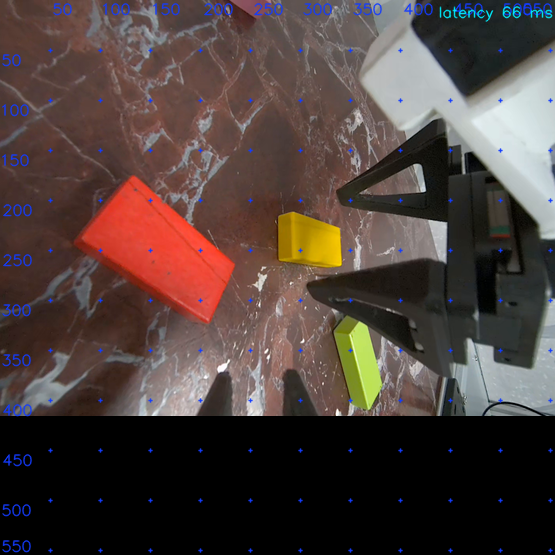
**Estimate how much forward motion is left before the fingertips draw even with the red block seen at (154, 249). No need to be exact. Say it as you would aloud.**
Three centimetres.

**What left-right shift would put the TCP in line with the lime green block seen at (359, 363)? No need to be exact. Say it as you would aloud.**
Eight centimetres right.

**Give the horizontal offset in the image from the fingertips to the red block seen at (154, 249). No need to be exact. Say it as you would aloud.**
Four centimetres left.

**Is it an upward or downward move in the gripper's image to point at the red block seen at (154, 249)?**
Up.

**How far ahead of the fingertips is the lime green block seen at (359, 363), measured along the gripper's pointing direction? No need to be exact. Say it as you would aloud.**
Eight centimetres.

